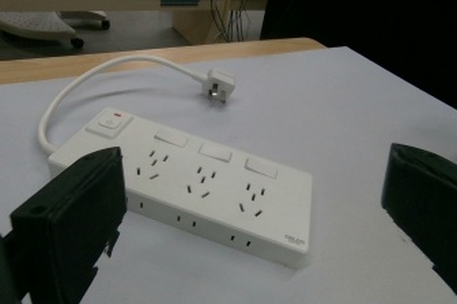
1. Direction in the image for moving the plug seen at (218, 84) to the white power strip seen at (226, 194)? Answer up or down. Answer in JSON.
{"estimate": "down"}
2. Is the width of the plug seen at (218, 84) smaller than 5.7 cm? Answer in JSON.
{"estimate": true}
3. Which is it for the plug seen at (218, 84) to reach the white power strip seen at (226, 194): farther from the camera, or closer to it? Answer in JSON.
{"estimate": "closer"}
